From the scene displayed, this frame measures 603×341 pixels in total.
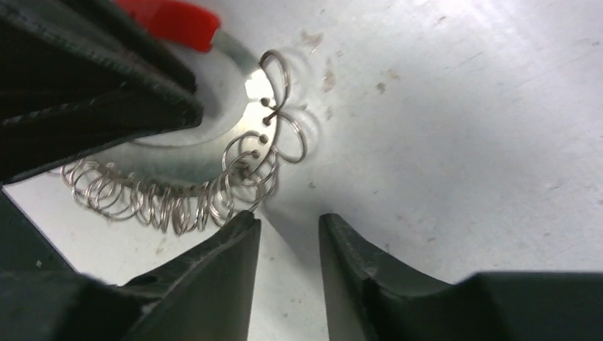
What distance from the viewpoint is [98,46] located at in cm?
9.5

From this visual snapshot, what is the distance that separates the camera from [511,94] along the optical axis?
0.381 feet

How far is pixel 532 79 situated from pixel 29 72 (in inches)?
6.06

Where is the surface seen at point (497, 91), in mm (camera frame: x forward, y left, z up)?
(117, -67, 27)

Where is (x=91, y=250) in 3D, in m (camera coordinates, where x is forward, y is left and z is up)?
(0.210, 0.134, -0.051)

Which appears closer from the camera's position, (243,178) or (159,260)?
(243,178)

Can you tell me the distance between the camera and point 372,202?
0.467ft

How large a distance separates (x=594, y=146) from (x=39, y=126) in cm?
18.1

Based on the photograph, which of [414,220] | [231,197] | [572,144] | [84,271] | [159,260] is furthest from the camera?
[84,271]

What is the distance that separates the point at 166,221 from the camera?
0.182 meters

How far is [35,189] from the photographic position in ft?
0.690

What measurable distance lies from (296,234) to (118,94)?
0.094 m

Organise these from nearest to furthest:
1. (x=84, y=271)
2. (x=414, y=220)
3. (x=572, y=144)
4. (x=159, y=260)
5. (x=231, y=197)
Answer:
(x=572, y=144) < (x=414, y=220) < (x=231, y=197) < (x=159, y=260) < (x=84, y=271)

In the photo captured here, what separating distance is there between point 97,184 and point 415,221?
17.3 centimetres

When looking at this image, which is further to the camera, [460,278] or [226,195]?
[226,195]

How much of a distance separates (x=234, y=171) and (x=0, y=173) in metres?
0.085

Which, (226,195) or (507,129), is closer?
(507,129)

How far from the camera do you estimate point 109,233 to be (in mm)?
200

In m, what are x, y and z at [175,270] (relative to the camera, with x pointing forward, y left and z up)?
(0.079, 0.030, -0.024)

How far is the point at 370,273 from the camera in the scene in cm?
7.6

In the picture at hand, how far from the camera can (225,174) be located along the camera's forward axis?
161 mm

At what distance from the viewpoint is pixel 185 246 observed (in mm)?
183

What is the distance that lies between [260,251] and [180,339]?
0.112 m
